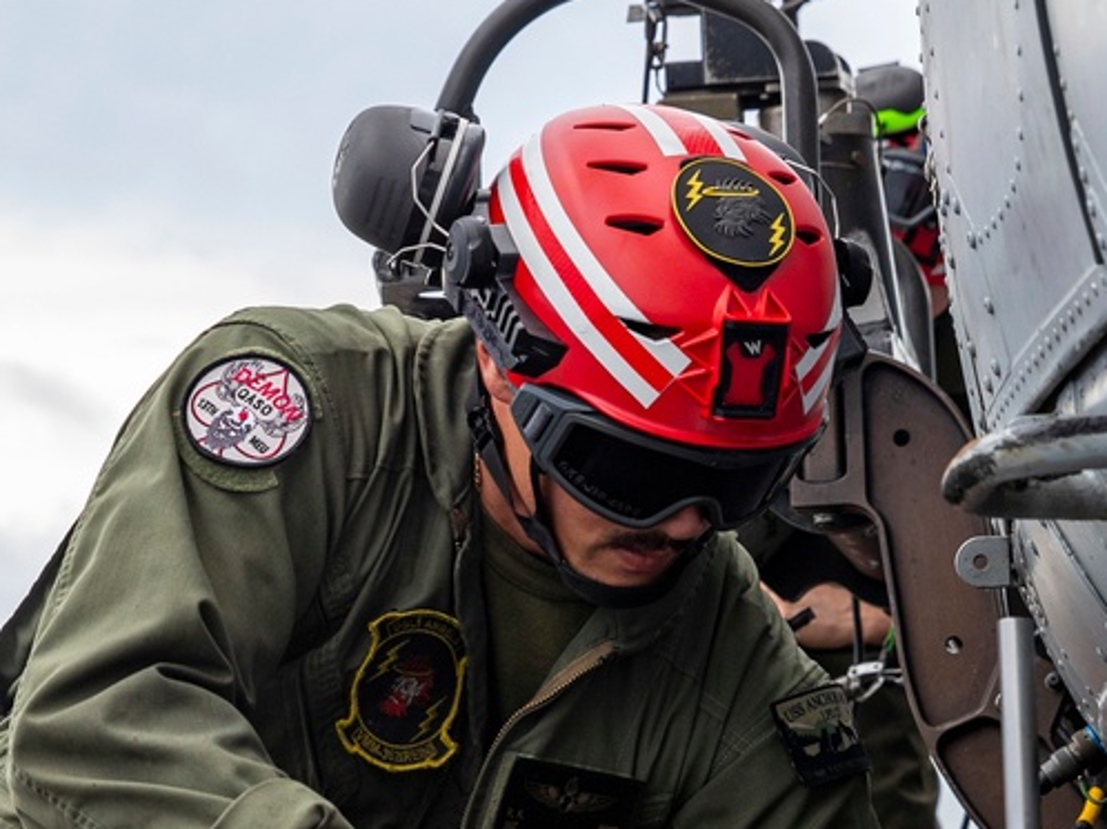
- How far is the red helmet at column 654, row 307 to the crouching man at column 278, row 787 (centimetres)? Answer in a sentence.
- Between the red helmet at column 654, row 307 and the crouching man at column 278, row 787, the distance is 37 cm.
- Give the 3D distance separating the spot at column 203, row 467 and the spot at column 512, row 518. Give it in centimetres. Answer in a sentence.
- The direct distance between the spot at column 203, row 467 and the spot at column 512, row 518 works out to 26 cm.
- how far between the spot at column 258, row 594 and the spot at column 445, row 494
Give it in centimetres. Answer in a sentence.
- Going straight from the spot at column 258, row 594 to the spot at column 445, row 494 covers 18 cm.
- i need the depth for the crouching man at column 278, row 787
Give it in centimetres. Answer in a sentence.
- The distance from the camera to the crouching man at column 278, row 787 is 222 cm.
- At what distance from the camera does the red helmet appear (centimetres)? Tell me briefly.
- The red helmet is at a depth of 231 cm.
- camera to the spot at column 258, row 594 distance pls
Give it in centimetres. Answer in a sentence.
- The depth at the spot at column 258, row 594 is 239 cm.
